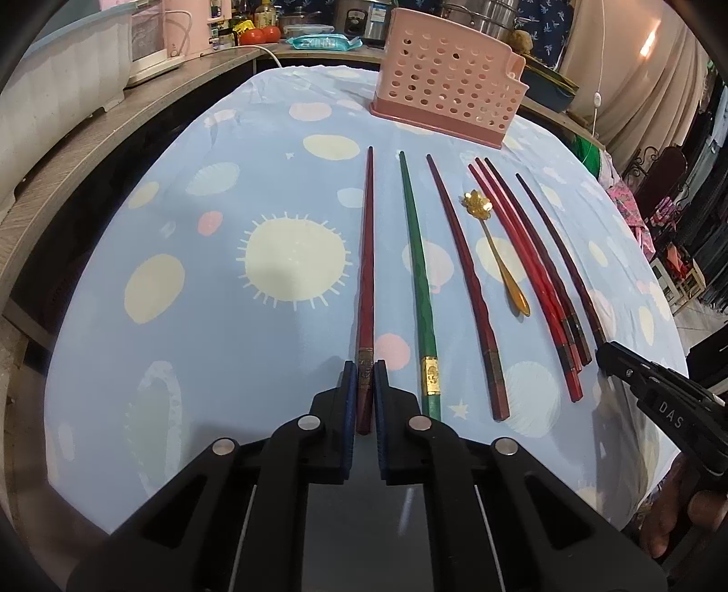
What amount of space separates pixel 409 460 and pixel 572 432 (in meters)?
0.14

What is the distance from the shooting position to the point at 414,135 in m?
0.27

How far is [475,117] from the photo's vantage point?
0.913ft

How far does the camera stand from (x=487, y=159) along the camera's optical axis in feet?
0.88

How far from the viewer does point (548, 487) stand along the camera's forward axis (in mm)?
42

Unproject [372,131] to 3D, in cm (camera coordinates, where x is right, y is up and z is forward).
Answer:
(0.9, 17.3, 26.1)

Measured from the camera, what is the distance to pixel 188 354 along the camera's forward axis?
4.68 inches

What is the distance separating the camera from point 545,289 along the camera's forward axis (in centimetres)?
17.9

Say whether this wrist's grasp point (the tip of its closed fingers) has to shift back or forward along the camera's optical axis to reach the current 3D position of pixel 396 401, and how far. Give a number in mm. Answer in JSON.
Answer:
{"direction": "back", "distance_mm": 45}

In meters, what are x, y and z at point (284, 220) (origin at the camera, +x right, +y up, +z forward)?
(-0.053, 0.049, 0.174)

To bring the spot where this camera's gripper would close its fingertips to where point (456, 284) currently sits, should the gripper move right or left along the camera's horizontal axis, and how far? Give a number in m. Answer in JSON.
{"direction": "right", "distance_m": 0.057}

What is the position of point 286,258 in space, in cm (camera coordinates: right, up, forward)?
(-4.6, 2.1, 15.8)

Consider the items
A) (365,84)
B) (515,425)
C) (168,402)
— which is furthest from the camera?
(365,84)

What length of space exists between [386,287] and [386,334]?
29mm

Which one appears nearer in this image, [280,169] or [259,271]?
[259,271]

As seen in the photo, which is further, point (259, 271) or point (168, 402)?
point (259, 271)

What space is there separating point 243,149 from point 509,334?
0.865ft

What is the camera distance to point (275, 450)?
2.34 inches

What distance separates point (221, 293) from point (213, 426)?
0.232ft

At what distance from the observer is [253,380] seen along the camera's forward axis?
11.9cm

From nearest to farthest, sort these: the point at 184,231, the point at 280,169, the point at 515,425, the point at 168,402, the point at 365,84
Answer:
the point at 168,402, the point at 515,425, the point at 184,231, the point at 280,169, the point at 365,84

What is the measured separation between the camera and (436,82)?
244 mm

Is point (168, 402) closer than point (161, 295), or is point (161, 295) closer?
point (168, 402)

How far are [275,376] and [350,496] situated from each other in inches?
2.55

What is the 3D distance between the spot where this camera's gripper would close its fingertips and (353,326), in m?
0.02

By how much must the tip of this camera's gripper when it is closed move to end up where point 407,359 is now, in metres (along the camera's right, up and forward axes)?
(0.022, 0.003, 0.007)

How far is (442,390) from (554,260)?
6.49 inches
